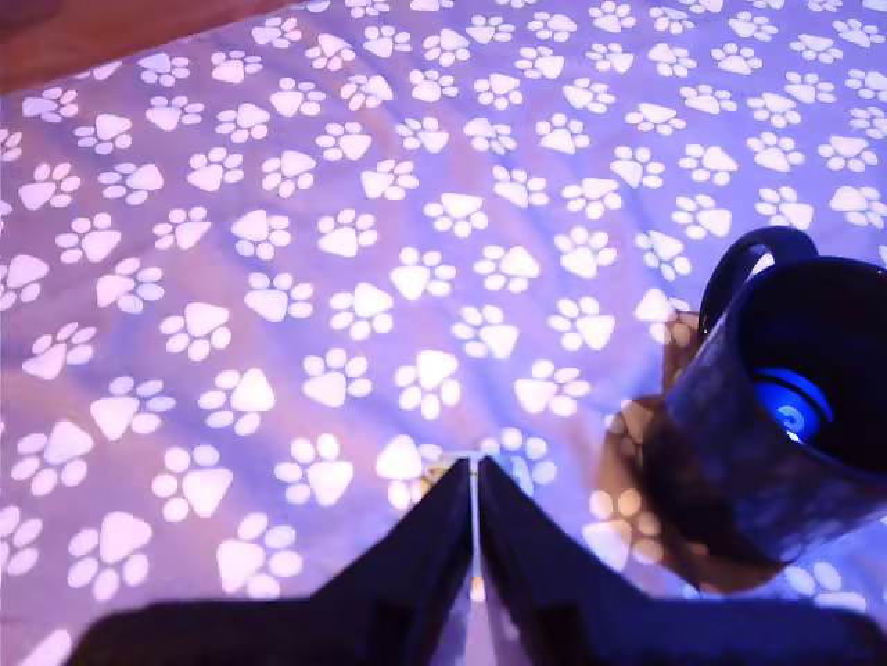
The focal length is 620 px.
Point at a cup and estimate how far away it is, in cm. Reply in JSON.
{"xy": [762, 458], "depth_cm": 19.3}
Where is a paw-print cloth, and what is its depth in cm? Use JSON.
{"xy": [327, 246], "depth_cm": 32.9}
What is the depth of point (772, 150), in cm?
37.4
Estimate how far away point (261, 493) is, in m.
0.26
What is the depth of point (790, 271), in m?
0.21
